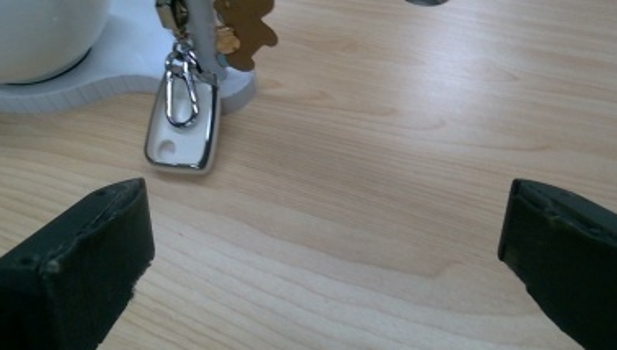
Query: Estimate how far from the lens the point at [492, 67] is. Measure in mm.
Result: Its depth is about 270 millimeters.
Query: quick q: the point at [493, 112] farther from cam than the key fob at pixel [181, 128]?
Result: Yes.
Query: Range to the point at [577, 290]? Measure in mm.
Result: About 69 millimeters.
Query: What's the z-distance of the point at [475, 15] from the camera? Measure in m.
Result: Roughly 0.309 meters.
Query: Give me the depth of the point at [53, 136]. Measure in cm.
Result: Close to 23.1 centimeters.
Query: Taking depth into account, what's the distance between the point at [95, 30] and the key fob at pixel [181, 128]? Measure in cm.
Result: Straight line: 10.0 centimeters.
